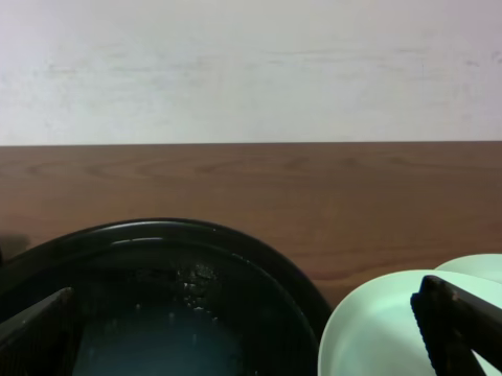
**What's the depth to the plate seen at 371,345? No need to be exact.**
24cm

**sideways and vertical correction to aim the gripper at the plate seen at 371,345? No need to be exact.**
9cm to the right; 13cm down

